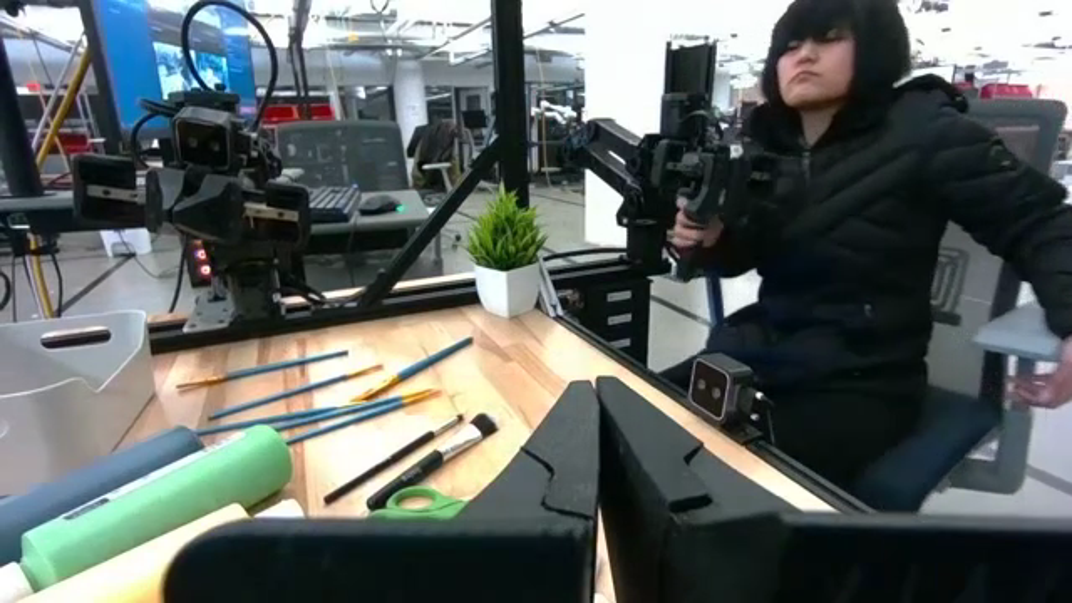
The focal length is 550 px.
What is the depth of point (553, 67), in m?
3.950
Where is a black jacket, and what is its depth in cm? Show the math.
Location: (907, 168)
Edges: (877, 105), (897, 377)
Size in the image = sqrt((897 - 877)^2 + (377 - 105)^2) = 273 px
Real size ≈ 35.7 cm
Distance from the camera = focal length * real size / size in the image = 550 * 35.7 / 273 = 71.9 cm
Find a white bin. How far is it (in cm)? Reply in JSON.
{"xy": [76, 387], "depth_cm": 38.6}
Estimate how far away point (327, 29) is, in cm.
344.4
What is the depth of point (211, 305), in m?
0.731
